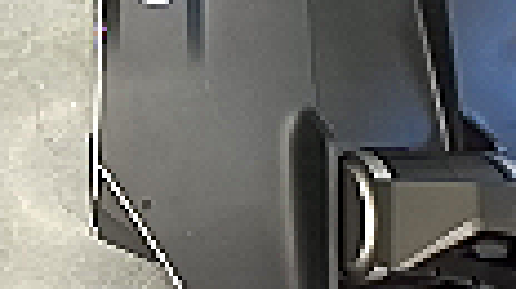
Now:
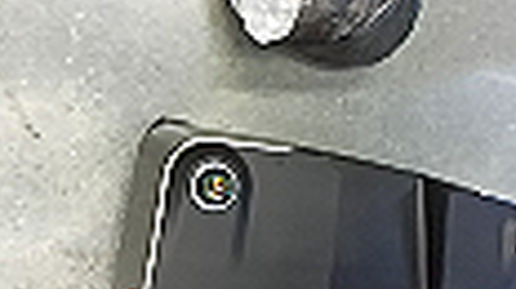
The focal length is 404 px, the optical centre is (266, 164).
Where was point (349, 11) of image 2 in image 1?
out of view
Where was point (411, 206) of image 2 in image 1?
[407, 13]
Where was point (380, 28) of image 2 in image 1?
out of view
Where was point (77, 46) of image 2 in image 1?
out of view
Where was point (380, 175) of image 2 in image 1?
out of view
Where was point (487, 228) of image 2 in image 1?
[503, 19]
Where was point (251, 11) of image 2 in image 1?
out of view
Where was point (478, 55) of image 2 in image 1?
out of view
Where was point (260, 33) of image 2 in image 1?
out of view
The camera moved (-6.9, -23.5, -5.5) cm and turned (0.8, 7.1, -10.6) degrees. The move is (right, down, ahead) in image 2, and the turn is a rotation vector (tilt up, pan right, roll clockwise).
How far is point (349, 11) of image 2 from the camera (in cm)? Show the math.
Same point in image 1: out of view, so can't triangulate
Depth by eye ≈ 62.7 cm
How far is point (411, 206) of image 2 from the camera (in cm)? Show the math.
Same point in image 1: (407, 13)
Lens distortion: small
With the camera's turn undone = (407, 13) rotated by (-0.8, -7.1, 10.6) degrees = (376, 48)
Parallax in y = 48 - 206 = -158 px
Pixels from centre = 48 - 164 = -116 px
Depth = (focal length × move down - pixels from centre × move ahead) / parallax = (404 × (-23.5) - (-116) × (-5.5)) / (-158) = (-9494 - 638) / (-158) = -10132 / (-158) = 64.1 cm
